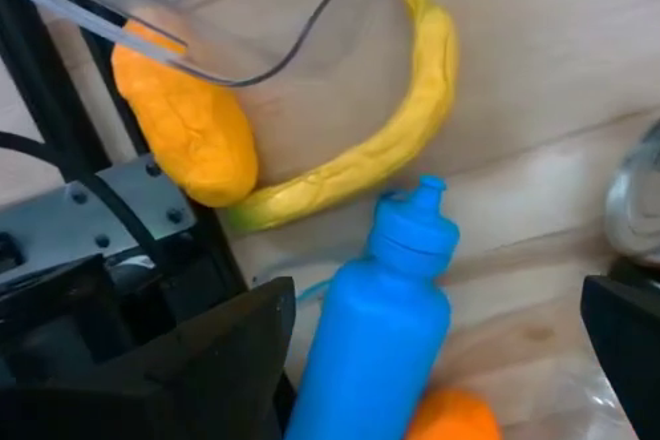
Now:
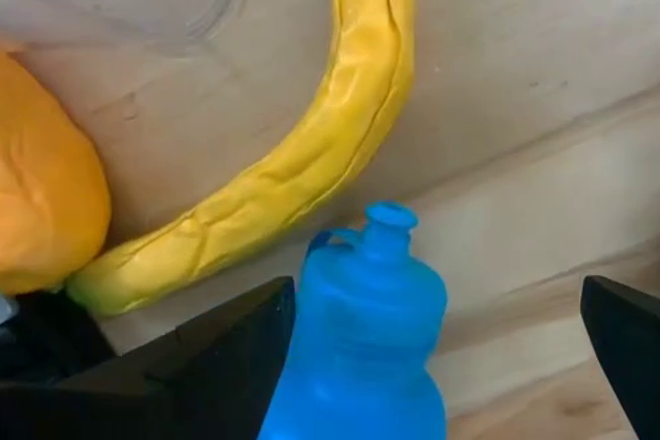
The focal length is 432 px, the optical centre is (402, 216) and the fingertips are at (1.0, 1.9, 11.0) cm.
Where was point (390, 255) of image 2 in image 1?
[428, 206]
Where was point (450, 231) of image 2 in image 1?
[466, 202]
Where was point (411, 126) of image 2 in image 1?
[449, 134]
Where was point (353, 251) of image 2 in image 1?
[408, 202]
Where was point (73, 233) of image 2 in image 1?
[246, 176]
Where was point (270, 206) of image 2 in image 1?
[363, 171]
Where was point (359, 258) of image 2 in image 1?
[410, 206]
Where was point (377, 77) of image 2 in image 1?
[434, 104]
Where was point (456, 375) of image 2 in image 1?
[458, 301]
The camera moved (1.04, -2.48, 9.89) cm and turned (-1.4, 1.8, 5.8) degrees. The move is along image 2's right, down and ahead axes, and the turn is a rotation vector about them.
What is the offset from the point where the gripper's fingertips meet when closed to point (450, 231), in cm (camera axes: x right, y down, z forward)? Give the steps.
Match in image 1: (466, 202)
Lens distortion: small
With the camera's turn undone = (466, 202) rotated by (1.4, -1.8, -5.8) degrees = (450, 186)
Disparity in y = 186 − 231 = -45 px
Pixels from centre = 186 − 216 = -30 px
Depth = (focal length × move down − pixels from centre × move ahead) / disparity = (432 × (-2.48) − (-30) × 9.89) / (-45) = (-1071.36 − (-296.7)) / (-45) = -774.66 / (-45) = 17.2 cm
Right of the camera = (x − centre x) × depth / focal length = (450 − 402) × 17.2 / 432 = 1.9 cm
Down from the camera = (y − centre y) × depth / focal length = (231 − 216) × 17.2 / 432 = 0.6 cm
Offset = (right, down, depth) − fingertips = (1.9, 0.6, 17.2) − (1.0, 1.9, 11.0) = (0.9, -1.3, 6.2) cm
Between the fingers? no
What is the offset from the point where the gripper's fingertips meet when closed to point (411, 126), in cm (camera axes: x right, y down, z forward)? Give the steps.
Match in image 1: (449, 134)
Lens distortion: small, but the point shifts too little to triangulate reliably
Depth by eye ≈ 16.0 cm
Right of the camera = (x − centre x) × depth / focal length = (411 − 402) × 16.0 / 432 = 0.3 cm
Down from the camera = (y − centre y) × depth / focal length = (126 − 216) × 16.0 / 432 = -3.3 cm
Offset = (right, down, depth) − fingertips = (0.3, -3.3, 16.0) − (1.0, 1.9, 11.0) = (-0.7, -5.2, 5.0) cm
Between the fingers? no
